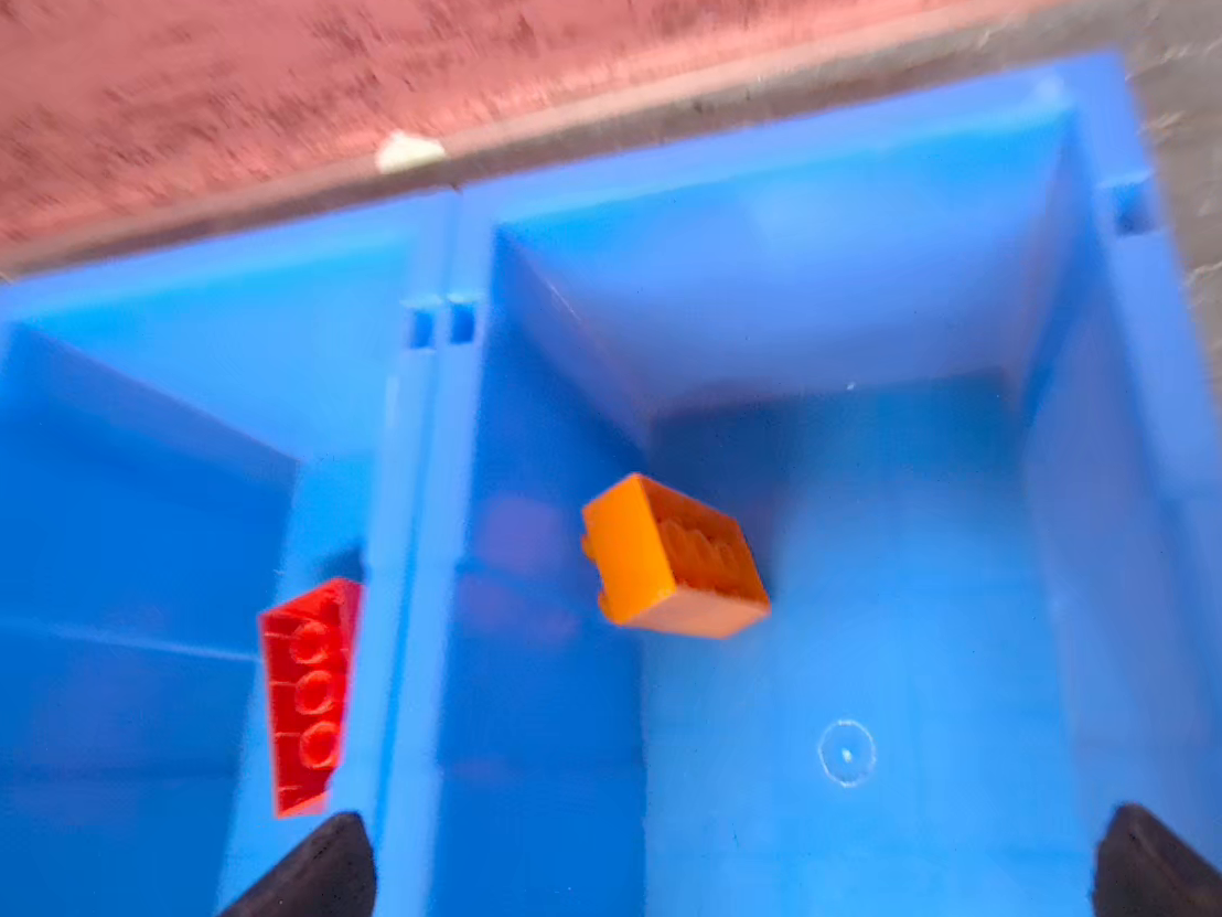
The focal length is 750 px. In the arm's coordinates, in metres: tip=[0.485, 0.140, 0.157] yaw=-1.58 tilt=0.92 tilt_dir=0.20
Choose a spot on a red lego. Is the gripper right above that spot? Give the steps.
Red lego: at (307, 631)
Going straight down, the gripper lands at: (842, 820)
Offset right in the picture ~ -0.168 m
Offset up in the picture ~ 0.053 m
Picture right, in the arm's axes = (cos(yaw), sin(yaw)) = (cos(-1.58), sin(-1.58)) = (-0.009, -1.000)
Picture up, in the arm's axes = (-sin(yaw), cos(yaw)) = (1.000, -0.009)
Move = offset right * picture right + offset up * picture up = -0.168 * (-0.009, -1.000) + 0.053 * (1.000, -0.009) = (0.055, 0.168) m
New position = tip + move = (0.485, 0.140) + (0.055, 0.168) = (0.540, 0.308) m
Length of the move = sqrt(0.055**2 + 0.168**2) = 0.177 m
Lined up (within 0.02 m)? 0.177 >= 0.02, so no
